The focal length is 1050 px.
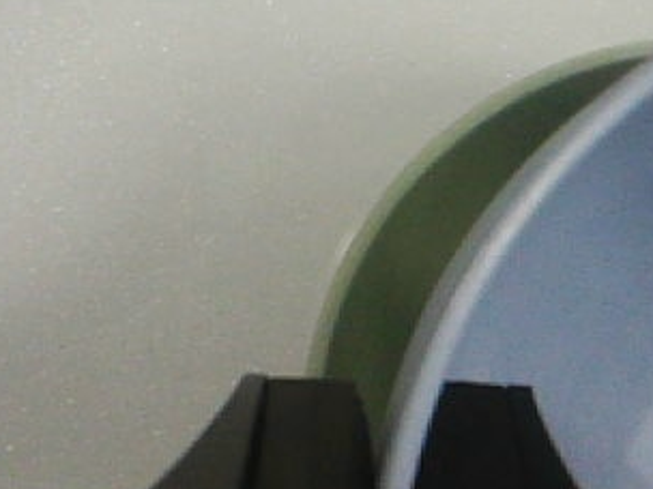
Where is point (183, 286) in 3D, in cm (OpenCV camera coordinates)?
(-3.0, 0.9, 22.8)

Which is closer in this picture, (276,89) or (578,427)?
(578,427)

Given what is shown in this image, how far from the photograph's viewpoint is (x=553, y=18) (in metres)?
0.230

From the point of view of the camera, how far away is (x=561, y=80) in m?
0.173

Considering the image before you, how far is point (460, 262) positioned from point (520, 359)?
3.2 cm

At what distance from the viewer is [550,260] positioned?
5.43 inches

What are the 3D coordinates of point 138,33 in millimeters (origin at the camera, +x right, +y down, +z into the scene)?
(-40, -46, 230)

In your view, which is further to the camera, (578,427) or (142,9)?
(142,9)

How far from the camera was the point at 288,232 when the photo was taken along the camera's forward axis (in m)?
0.229

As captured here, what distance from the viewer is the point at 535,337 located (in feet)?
0.469

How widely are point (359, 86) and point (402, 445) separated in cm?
13.9

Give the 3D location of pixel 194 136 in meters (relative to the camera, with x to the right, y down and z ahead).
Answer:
(-0.028, -0.023, 0.229)

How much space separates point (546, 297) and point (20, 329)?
0.128 metres

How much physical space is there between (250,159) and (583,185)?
108 millimetres

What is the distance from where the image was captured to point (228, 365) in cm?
22.7

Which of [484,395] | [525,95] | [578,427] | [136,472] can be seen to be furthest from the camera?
[136,472]

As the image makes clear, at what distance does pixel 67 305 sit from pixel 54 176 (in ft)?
0.090

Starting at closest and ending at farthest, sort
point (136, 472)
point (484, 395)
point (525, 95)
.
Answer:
point (484, 395) < point (525, 95) < point (136, 472)

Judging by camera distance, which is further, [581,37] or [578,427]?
[581,37]

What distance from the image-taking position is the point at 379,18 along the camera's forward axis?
0.230m

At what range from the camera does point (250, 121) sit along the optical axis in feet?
0.752

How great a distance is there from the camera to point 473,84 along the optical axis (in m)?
0.230

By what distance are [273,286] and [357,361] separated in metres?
0.055
